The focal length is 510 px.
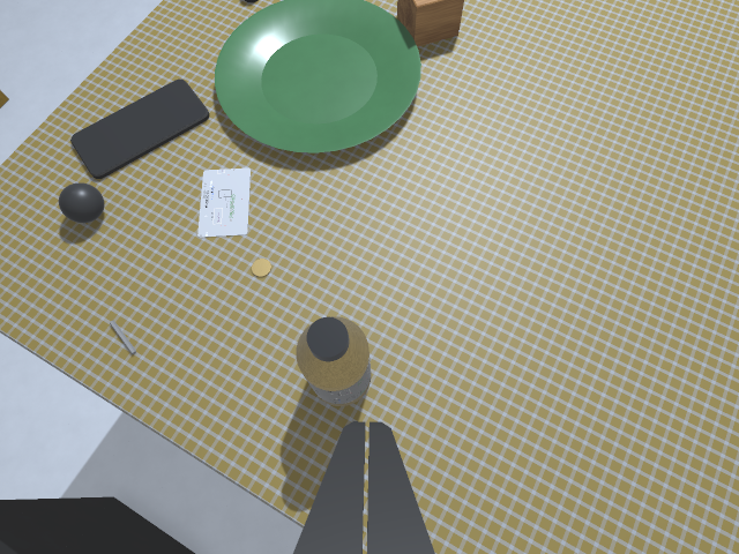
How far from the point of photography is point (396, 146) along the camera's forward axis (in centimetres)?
59.2

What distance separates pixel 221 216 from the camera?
1.838 ft

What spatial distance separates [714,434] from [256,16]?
684mm

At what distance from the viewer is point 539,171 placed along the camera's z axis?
57.5cm

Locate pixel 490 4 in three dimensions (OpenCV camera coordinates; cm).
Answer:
(16.0, -36.2, 67.7)

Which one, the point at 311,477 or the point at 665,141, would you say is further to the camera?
the point at 665,141

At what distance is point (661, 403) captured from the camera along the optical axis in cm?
47.5

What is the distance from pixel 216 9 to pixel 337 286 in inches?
17.14

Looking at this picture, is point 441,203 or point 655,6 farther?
point 655,6

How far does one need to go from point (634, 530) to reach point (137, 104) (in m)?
0.682

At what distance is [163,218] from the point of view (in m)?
0.561

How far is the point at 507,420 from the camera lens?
1.547ft

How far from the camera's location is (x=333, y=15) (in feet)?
2.160

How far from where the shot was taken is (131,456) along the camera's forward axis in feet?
4.239

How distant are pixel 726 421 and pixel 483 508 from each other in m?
0.239

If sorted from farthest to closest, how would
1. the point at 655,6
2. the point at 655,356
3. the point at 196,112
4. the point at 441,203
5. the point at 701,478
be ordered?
the point at 655,6
the point at 196,112
the point at 441,203
the point at 655,356
the point at 701,478

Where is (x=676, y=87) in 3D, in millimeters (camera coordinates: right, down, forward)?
(370, -229, 617)

